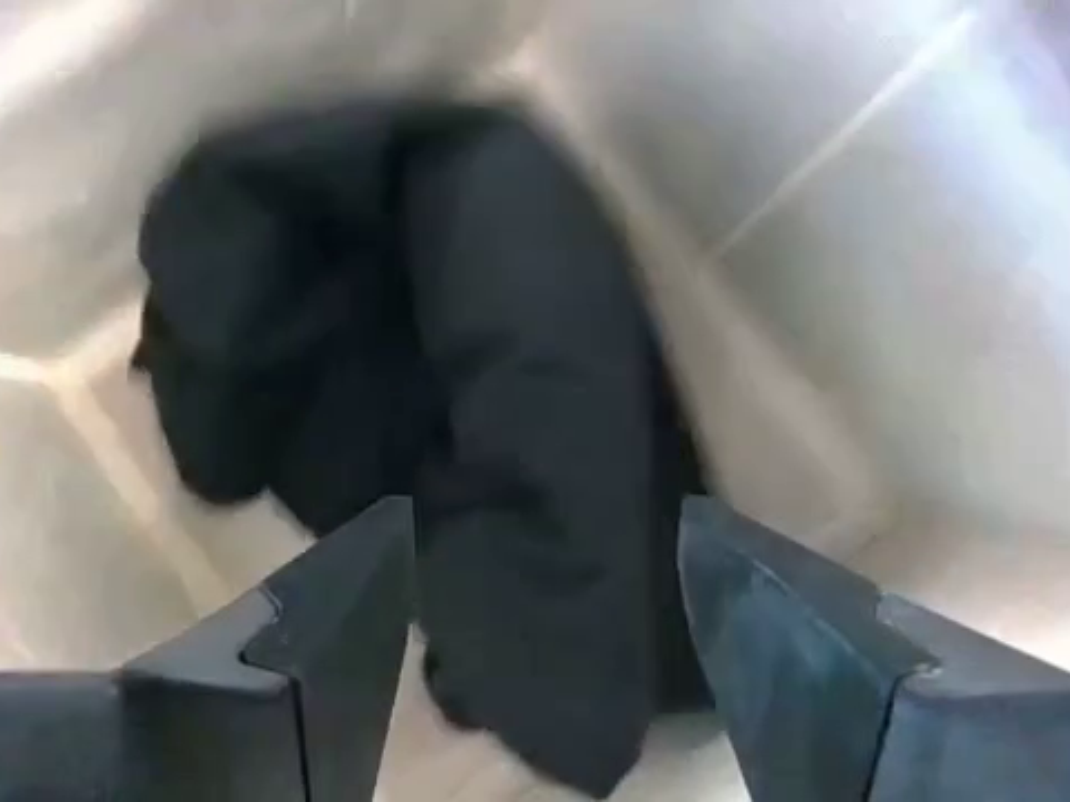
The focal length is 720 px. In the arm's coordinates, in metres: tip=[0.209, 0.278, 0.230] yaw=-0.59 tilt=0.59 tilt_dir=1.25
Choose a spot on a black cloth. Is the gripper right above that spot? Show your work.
Black cloth: pixel (451, 299)
Spot straight below the gripper: (587, 547)
Offset right in the image ≈ -0.040 m
Offset up in the image ≈ 0.076 m
Image right, in the arm's axes = (cos(yaw), sin(yaw)) = (cos(-0.59), sin(-0.59)) = (0.831, -0.556)
Image up, in the arm's axes = (-sin(yaw), cos(yaw)) = (0.556, 0.831)
Move = offset right × image right + offset up × image up = -0.040 × (0.831, -0.556) + 0.076 × (0.556, 0.831) = (0.009, 0.085) m
Goal = tip + move = (0.209, 0.278) + (0.009, 0.085) = (0.218, 0.363) m
Length of the move = √(0.009² + 0.085²) = 0.085 m
Lined up (within 0.02 m)? 0.085 ≥ 0.02, so no
